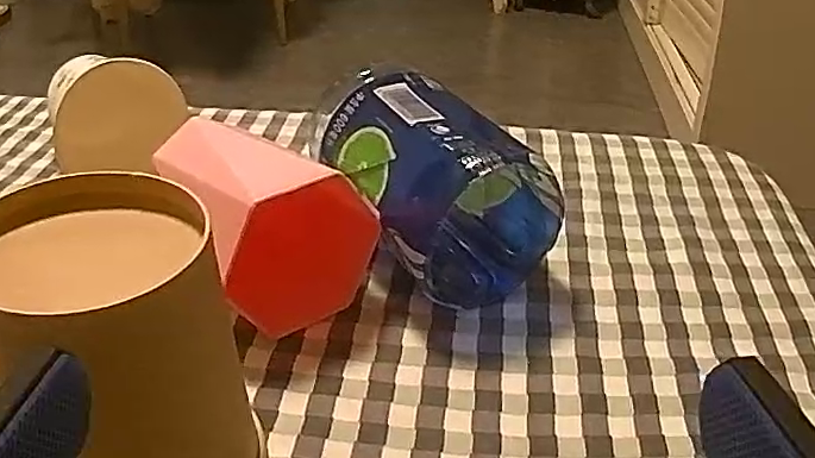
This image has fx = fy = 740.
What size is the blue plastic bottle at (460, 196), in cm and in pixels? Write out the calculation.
Real span: about 11.2 cm
Edge pixels: (359, 72), (527, 278)
Span in the image = sqrt((527 - 359)^2 + (278 - 72)^2) = 266 px
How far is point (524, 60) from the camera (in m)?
1.92
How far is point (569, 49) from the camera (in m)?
2.00
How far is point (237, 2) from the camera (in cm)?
233.2
